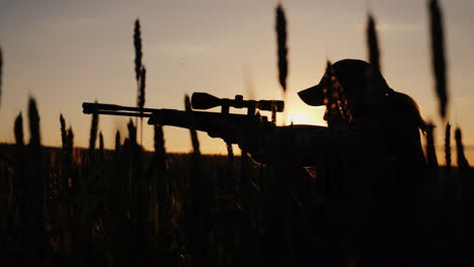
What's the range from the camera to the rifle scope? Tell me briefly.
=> 7.5 ft from the camera.
